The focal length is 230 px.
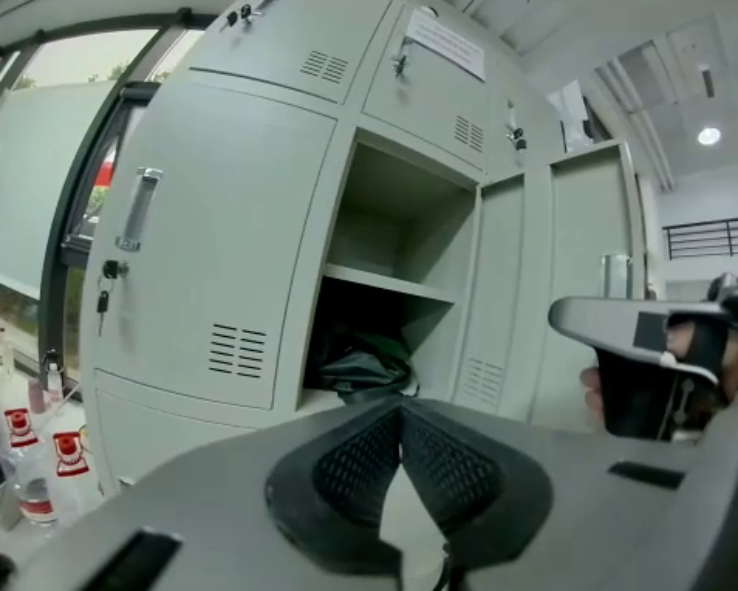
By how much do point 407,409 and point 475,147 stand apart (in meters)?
0.477

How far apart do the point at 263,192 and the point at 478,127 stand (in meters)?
0.429

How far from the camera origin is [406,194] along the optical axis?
1.731 ft

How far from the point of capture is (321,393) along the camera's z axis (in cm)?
36.9

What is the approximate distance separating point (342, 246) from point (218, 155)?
47.8cm

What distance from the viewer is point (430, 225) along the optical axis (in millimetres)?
577

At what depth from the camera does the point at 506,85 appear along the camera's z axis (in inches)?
16.21

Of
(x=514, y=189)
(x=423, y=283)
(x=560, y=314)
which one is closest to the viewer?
(x=560, y=314)

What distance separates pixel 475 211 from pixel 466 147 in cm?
12.9

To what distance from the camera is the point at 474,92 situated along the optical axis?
1.237ft

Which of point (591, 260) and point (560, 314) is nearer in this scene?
point (560, 314)

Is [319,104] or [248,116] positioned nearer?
[248,116]

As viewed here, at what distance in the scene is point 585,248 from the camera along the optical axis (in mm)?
216

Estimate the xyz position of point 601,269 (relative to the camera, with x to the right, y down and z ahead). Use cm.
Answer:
(27.1, -2.7, 19.7)

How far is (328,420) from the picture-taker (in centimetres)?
9.0

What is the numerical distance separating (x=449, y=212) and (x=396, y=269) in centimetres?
28.6

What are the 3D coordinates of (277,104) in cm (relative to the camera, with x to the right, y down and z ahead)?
(-14.1, -27.4, 27.2)

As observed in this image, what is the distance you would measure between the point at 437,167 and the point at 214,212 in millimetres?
354

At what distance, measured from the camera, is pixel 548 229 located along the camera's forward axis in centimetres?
25.4

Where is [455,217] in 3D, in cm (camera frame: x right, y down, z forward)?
(18.8, -17.2, 47.1)

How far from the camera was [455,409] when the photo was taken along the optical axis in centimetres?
9.6

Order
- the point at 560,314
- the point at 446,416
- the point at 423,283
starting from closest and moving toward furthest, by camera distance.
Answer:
the point at 446,416 < the point at 560,314 < the point at 423,283

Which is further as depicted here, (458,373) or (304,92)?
(458,373)
